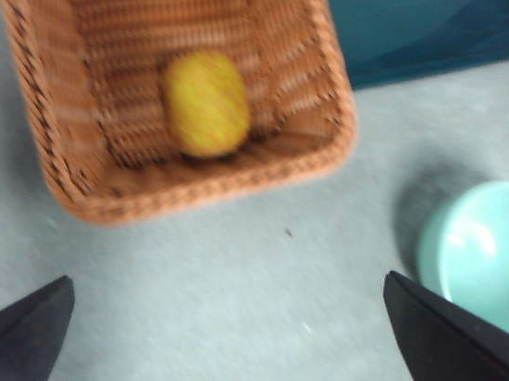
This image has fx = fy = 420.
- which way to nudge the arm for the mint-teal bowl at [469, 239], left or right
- Right, that's it.
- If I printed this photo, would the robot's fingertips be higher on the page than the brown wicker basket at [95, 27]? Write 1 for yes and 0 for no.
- 0.
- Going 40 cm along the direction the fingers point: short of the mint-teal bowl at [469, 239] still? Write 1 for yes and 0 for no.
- 0
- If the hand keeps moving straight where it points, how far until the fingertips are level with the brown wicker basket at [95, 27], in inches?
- About 8 in.
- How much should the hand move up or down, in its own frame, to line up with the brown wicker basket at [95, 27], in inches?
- Go 3 in up.
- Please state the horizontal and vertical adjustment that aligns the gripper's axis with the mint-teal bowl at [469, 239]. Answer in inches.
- It's 8 in right and 4 in down in the gripper's frame.
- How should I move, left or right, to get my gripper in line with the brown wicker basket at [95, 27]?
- Left!
